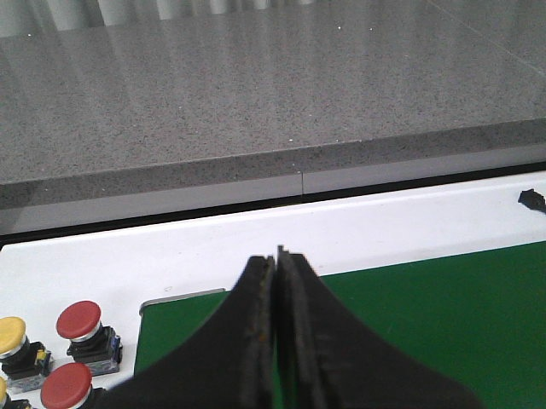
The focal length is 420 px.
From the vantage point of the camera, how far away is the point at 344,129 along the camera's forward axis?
54.5 centimetres

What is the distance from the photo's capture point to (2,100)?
702 mm

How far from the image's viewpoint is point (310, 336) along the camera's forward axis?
72 millimetres

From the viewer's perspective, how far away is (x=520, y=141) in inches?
21.71

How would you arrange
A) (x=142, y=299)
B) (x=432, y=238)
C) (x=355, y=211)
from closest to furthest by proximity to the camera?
1. (x=142, y=299)
2. (x=432, y=238)
3. (x=355, y=211)

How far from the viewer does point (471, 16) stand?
843 millimetres

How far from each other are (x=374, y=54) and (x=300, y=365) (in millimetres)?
730

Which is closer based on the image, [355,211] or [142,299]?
[142,299]

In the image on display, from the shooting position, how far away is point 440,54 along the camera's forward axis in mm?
708

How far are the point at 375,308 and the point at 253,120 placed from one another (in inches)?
12.54

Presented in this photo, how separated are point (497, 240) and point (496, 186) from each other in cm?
10.8

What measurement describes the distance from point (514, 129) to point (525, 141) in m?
0.03

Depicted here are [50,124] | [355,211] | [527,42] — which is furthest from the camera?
[527,42]

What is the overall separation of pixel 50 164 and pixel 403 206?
1.505ft

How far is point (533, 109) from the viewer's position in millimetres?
546

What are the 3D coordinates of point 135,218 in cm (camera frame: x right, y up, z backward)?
(-19.0, -4.5, -57.6)

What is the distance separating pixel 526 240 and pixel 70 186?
1.811ft

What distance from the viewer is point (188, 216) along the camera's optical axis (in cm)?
58.1

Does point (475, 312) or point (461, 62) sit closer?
point (475, 312)

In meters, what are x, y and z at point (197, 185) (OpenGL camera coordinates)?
(-0.099, 0.000, -0.542)

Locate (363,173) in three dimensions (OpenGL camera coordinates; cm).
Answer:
(12.1, 1.7, -56.9)

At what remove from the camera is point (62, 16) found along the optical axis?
99.1 centimetres

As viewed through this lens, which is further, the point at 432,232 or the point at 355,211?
the point at 355,211
